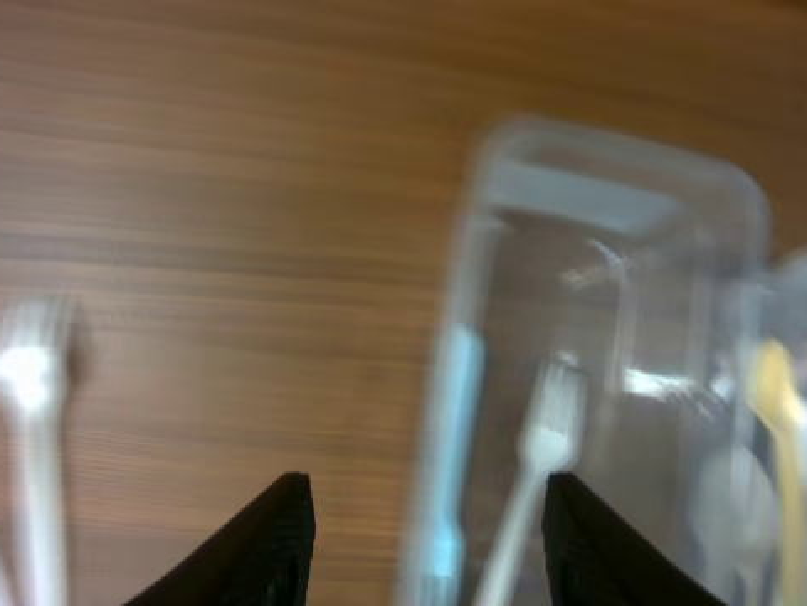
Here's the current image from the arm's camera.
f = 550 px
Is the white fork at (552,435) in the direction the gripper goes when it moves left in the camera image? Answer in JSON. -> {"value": "no"}
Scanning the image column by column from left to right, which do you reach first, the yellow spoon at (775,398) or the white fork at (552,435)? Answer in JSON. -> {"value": "the white fork"}
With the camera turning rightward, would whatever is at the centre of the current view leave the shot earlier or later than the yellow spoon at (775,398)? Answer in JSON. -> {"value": "earlier"}
